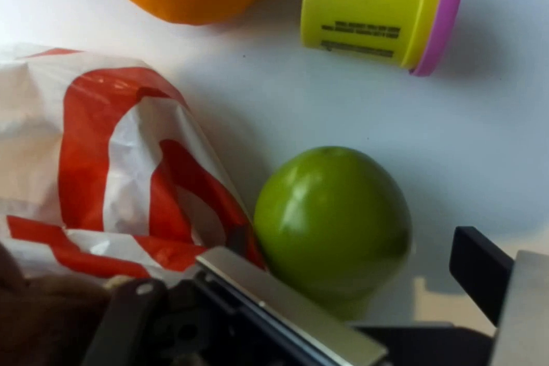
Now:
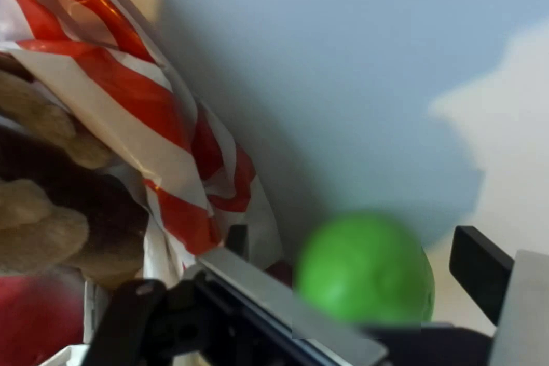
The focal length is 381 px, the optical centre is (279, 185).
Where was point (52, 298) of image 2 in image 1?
out of view
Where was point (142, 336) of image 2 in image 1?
on the gripper
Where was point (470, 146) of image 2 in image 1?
out of view
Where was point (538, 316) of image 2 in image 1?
on the gripper
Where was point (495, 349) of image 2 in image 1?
on the gripper
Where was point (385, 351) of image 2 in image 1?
on the gripper
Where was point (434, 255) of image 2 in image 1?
out of view
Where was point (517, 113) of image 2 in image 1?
out of view
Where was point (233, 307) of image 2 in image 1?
on the gripper
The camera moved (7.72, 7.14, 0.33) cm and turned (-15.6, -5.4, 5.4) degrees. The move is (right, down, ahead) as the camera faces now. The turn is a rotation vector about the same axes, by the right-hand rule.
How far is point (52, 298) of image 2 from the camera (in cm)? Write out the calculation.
Same point in image 1: out of view, so can't triangulate
Depth ≈ 20.6 cm
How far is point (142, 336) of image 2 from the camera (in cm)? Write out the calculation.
Same point in image 1: it moves with the camera, so can't triangulate
Depth ≈ 8.3 cm
